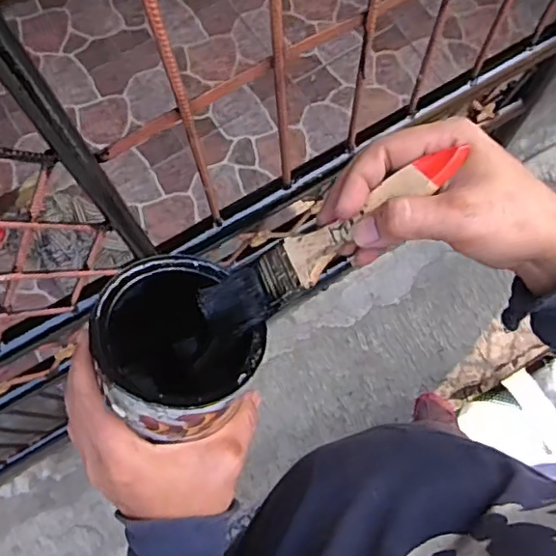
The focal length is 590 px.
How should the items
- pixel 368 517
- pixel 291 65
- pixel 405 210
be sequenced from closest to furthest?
pixel 405 210, pixel 368 517, pixel 291 65

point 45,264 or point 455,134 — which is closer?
point 455,134

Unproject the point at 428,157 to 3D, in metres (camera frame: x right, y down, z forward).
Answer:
(0.076, -0.061, 0.300)

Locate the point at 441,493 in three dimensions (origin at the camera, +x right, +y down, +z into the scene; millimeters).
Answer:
(96, 126, 345)

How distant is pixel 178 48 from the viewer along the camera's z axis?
5.845ft

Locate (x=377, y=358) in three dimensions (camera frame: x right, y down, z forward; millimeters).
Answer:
(292, 236, 1722)

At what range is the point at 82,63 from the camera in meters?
1.796

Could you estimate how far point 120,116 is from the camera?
1756mm

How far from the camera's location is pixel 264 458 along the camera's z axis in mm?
1685

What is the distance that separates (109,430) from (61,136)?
31.3 centimetres

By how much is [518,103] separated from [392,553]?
1.045m

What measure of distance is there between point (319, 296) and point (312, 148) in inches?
17.24

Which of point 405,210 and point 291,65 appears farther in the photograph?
point 291,65

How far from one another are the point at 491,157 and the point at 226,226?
2.081ft

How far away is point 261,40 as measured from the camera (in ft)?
5.690

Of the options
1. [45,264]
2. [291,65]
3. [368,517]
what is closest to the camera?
[368,517]

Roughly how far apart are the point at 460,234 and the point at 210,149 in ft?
5.149

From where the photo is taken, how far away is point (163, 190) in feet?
5.596

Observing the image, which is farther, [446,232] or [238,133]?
[238,133]

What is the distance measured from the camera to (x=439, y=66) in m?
1.789

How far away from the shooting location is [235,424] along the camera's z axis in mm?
371

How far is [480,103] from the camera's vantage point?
1070 mm

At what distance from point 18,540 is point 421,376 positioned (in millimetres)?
1203
